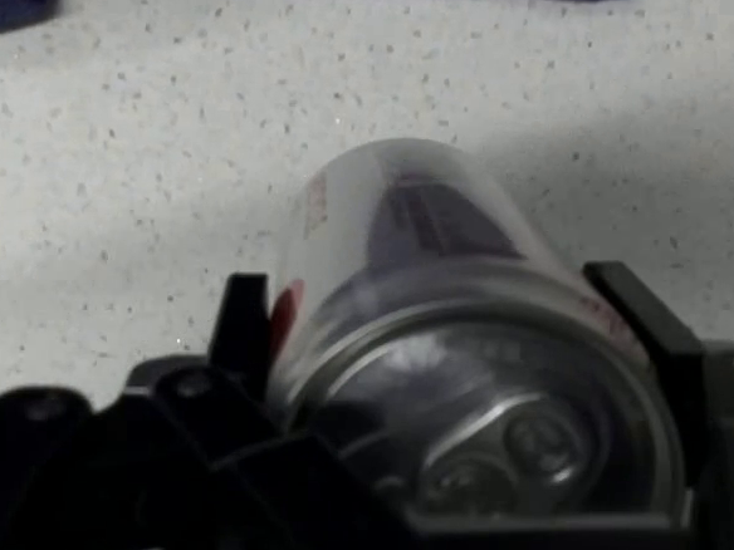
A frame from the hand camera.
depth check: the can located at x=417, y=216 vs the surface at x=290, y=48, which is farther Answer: the surface at x=290, y=48
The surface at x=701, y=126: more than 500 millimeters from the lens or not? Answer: no
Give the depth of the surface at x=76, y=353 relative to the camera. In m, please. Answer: 0.315 meters
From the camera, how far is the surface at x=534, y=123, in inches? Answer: 12.2 inches
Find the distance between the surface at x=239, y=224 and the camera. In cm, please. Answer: 30.7 centimeters
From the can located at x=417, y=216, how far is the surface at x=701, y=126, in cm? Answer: 19.4 centimeters
